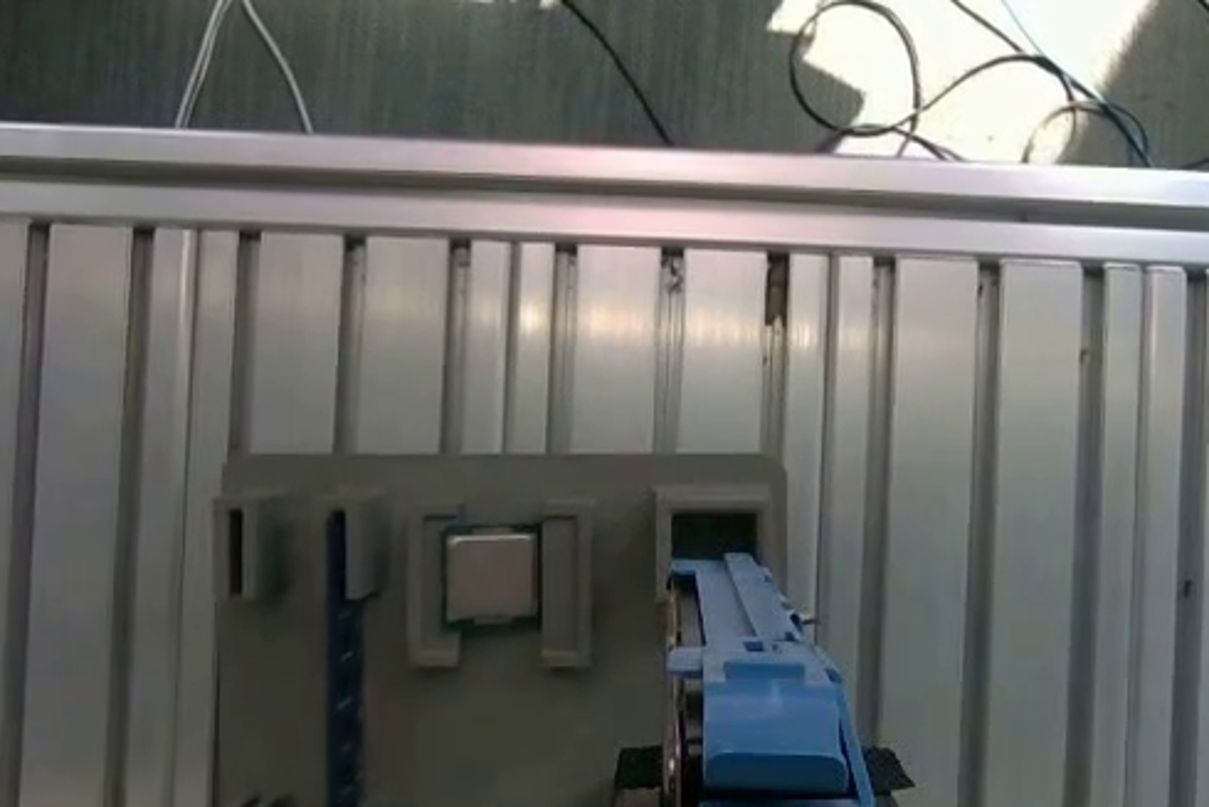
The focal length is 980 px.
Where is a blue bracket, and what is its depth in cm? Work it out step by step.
Location: (788, 798)
Edge pixels: (703, 785), (865, 769)
Span in pixels = √((865 − 703)² + (785 − 769)²) = 163 px
Actual span ≈ 2.0 cm
Distance from the camera = focal length × actual span / span in pixels = 980 × 2.0 / 163 = 12.0 cm
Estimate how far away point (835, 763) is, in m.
0.118
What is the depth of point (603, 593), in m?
0.354
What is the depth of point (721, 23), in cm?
121.5
